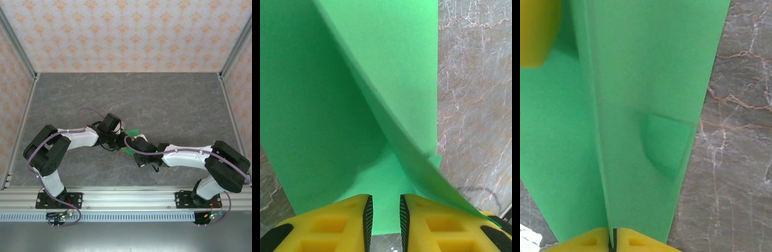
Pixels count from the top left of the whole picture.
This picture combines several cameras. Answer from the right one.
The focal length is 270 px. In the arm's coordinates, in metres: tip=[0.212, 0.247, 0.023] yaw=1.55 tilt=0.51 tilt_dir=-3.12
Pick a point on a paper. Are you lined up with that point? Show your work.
Paper: pixel (634, 100)
Going straight down, the gripper lands at: (616, 232)
Gap right in the image ≈ 0.007 m
Gap up in the image ≈ 0.051 m
Image right, in the arm's axes = (cos(yaw), sin(yaw)) = (cos(1.55), sin(1.55)) = (0.021, 1.000)
Image up, in the arm's axes = (-sin(yaw), cos(yaw)) = (-1.000, 0.021)
Move = gap right · image right + gap up · image up = 0.007 · (0.021, 1.000) + 0.051 · (-1.000, 0.021) = (-0.051, 0.008) m
Goal = tip + move = (0.212, 0.247) + (-0.051, 0.008) = (0.161, 0.255) m
Distance to move = √((-0.051)² + 0.008²) = 0.052 m
Lined up (within 0.02 m)? 0.052 ≥ 0.02, so no
